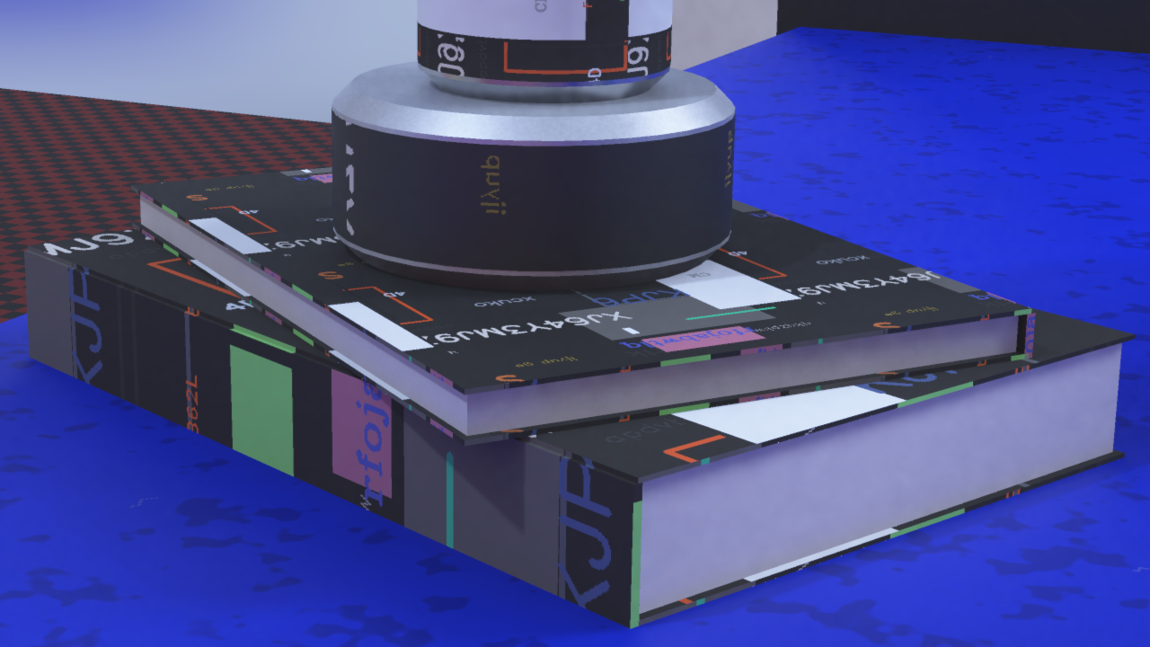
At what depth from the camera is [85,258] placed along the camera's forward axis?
0.51 meters

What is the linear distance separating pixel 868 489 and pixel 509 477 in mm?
69

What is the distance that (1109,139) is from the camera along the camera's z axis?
0.81 meters

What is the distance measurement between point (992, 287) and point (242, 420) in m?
0.23

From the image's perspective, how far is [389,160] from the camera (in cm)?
44.7

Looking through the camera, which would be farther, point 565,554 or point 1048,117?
point 1048,117

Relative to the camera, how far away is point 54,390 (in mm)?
502

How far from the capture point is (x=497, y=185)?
43.9cm

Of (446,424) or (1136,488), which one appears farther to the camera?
(1136,488)

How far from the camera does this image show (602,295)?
44.6cm

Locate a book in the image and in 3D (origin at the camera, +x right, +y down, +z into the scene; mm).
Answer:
[583,342], at (2, 4, 413)

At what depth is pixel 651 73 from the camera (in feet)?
1.51

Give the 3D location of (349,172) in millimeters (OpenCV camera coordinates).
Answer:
(-46, -31, 459)

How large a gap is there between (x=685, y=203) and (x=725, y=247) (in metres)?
0.04

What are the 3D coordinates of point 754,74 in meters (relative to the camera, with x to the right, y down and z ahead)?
(0.075, -0.104, 0.940)

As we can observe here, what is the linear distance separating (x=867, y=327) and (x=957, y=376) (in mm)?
21

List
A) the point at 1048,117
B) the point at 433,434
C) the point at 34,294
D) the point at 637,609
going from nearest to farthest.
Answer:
the point at 637,609 < the point at 433,434 < the point at 34,294 < the point at 1048,117

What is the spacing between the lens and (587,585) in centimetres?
38.6
